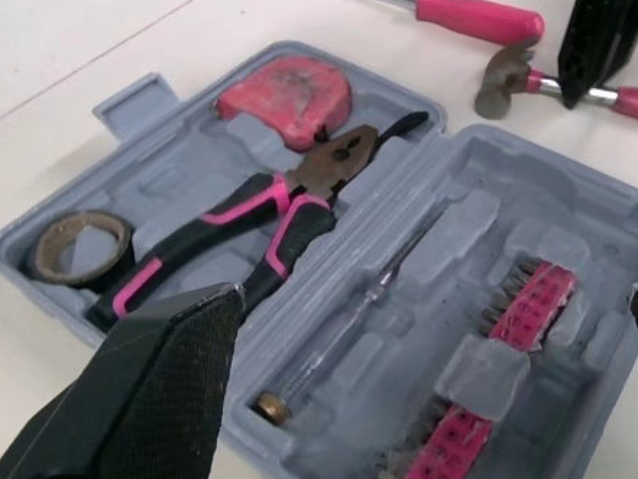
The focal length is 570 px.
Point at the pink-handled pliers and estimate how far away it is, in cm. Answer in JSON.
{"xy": [253, 223], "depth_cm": 26.1}
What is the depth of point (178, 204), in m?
0.27
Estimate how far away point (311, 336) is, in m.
0.22
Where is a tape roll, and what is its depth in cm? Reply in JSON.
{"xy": [80, 243], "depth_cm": 25.3}
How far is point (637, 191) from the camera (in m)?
0.27
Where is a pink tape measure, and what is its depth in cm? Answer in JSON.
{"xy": [284, 96], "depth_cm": 30.4}
